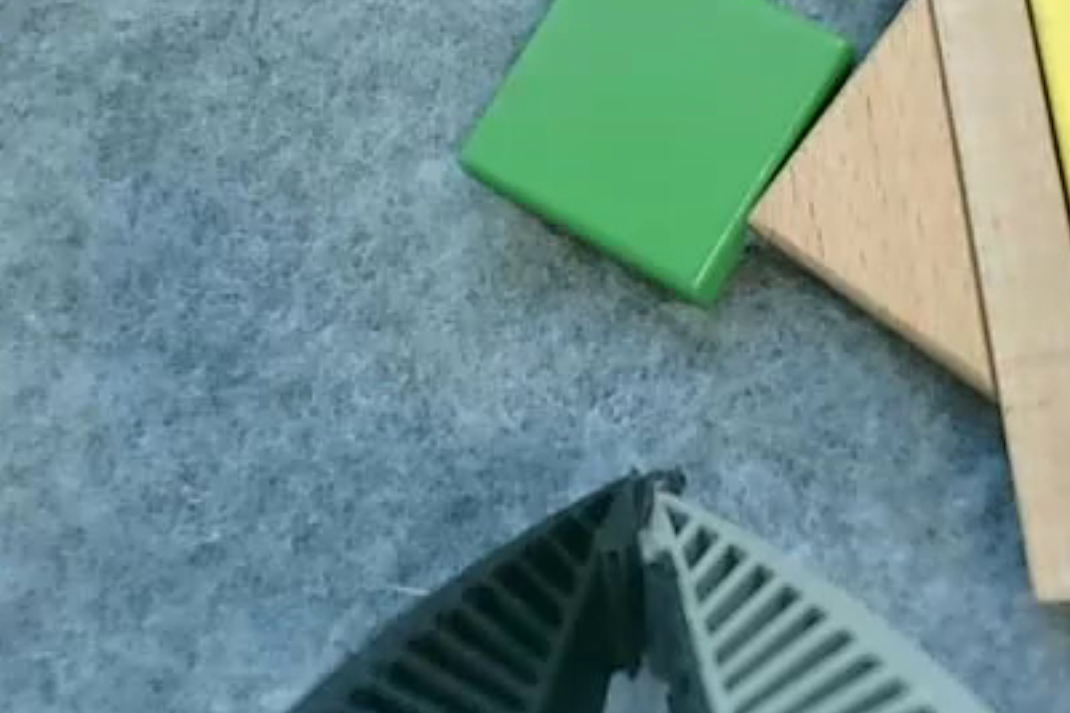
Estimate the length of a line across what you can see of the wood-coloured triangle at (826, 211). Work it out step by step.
Actual span ≈ 2.4 cm
Edges: (751, 224), (958, 189)
Apparent span = √((958 - 751)² + (224 - 189)²) = 210 px
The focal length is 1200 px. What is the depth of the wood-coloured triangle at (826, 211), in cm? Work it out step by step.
Distance = focal length · actual span / apparent span = 1200 · 2.4 / 210 = 13.7 cm
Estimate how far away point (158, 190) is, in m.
0.175
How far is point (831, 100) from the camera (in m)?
0.144
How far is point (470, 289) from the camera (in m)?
0.159
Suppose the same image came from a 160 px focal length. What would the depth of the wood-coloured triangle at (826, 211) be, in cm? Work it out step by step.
Distance = focal length · actual span / apparent span = 160 · 2.4 / 210 = 1.8 cm
